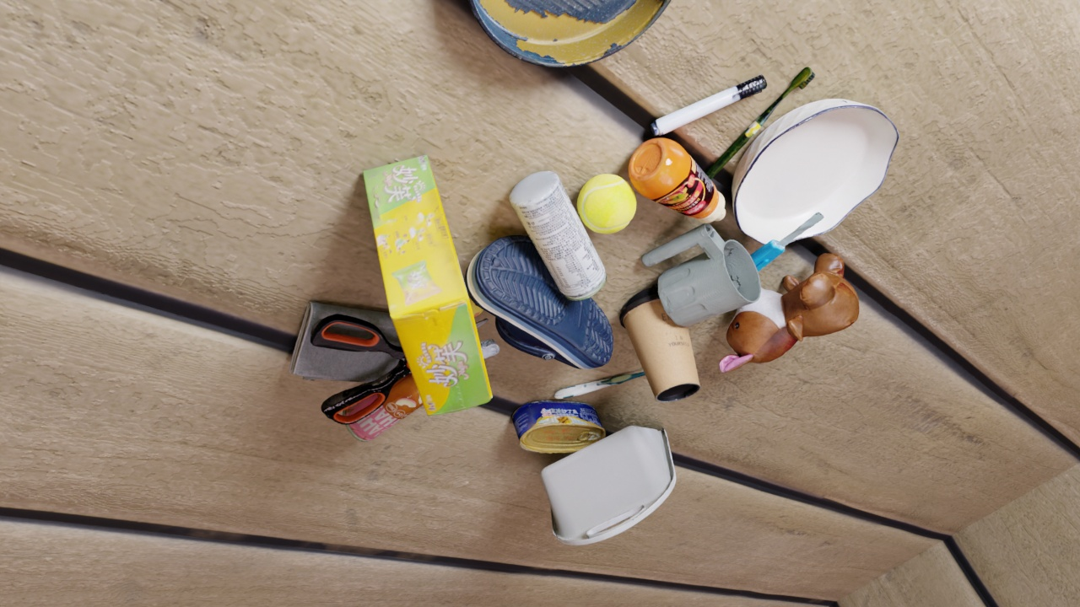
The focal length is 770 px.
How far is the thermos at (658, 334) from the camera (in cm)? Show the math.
Edge pixels: (638, 292), (687, 397)
Physical span across the view ≈ 15.5 cm
Span in the image = √((687 − 638)² + (397 − 292)²) = 116 px
Depth = focal length × physical span ÷ span in the image = 770 × 15.5 ÷ 116 = 102.9 cm
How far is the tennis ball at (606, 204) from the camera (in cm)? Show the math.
Edge pixels: (576, 205), (636, 205)
Physical span across the view ≈ 6.7 cm
Span in the image = 636 − 576 = 60 px
Depth = focal length × physical span ÷ span in the image = 770 × 6.7 ÷ 60 = 86.0 cm
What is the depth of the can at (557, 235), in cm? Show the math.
Edge pixels: (527, 175), (589, 298)
Physical span across the view ≈ 15.1 cm
Span in the image = √((589 − 527)² + (298 − 175)²) = 138 px
Depth = focal length × physical span ÷ span in the image = 770 × 15.1 ÷ 138 = 84.3 cm
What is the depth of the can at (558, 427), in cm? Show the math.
Edge pixels: (514, 428), (604, 428)
Physical span across the view ≈ 13.7 cm
Span in the image = 604 − 514 = 90 px
Depth = focal length × physical span ÷ span in the image = 770 × 13.7 ÷ 90 = 117.2 cm
